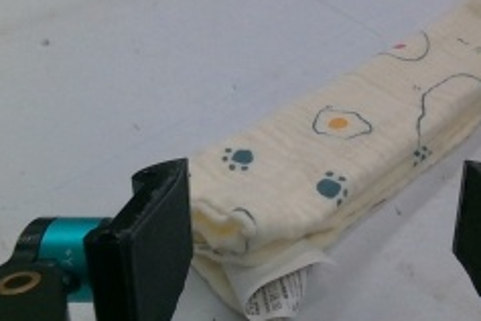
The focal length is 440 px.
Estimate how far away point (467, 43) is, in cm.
29.9
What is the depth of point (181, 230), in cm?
10.0
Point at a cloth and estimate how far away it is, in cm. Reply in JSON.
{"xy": [287, 183], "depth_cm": 18.7}
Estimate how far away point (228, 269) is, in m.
0.173
